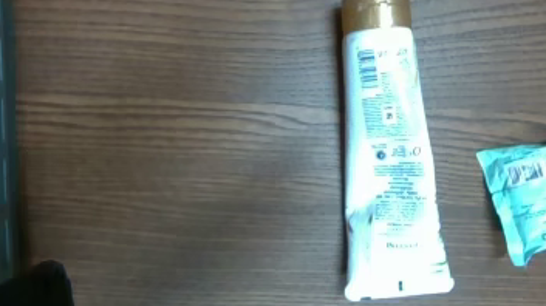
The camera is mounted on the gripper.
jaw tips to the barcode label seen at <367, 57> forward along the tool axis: 242 millimetres.
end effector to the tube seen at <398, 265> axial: 190 millimetres.
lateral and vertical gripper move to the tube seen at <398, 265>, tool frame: 49 millimetres to the right / 171 millimetres down.
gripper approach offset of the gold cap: 256 millimetres.
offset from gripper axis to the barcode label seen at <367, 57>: 27 millimetres to the right / 41 millimetres down.
